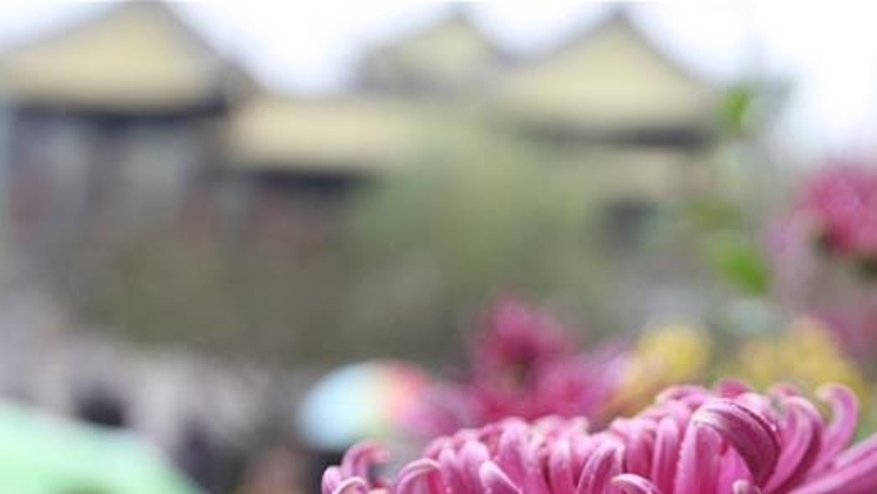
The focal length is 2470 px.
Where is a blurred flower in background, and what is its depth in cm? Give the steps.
Location: (521, 373)
Edges: (430, 393), (614, 354)
Apparent size = sqrt((614 - 430)^2 + (393 - 354)^2) = 188 px
Physical size ≈ 10.0 cm
Depth = focal length * physical size / apparent size = 2470 * 10.0 / 188 = 131.4 cm
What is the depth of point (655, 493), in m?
0.871
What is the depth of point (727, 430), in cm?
87.0
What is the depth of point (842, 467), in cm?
91.6
